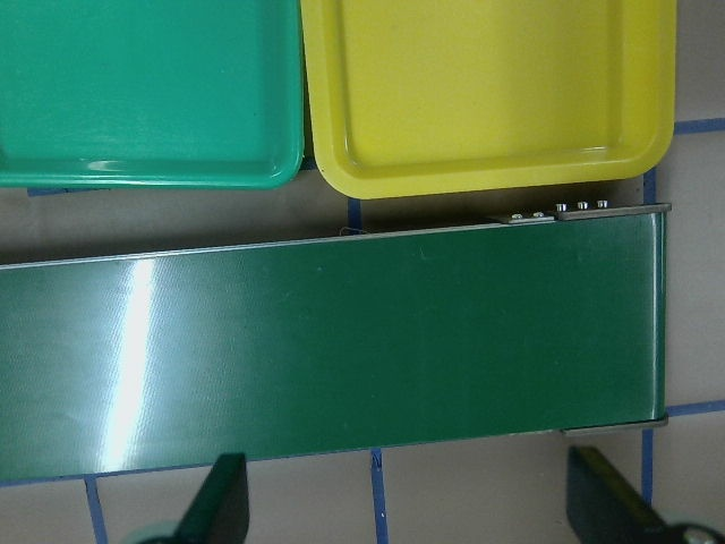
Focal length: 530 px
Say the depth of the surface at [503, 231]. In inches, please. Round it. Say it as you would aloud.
Fourteen inches.
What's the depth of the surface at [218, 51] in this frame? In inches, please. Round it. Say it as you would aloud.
Fifteen inches.
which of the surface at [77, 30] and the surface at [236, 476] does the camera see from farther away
The surface at [77, 30].
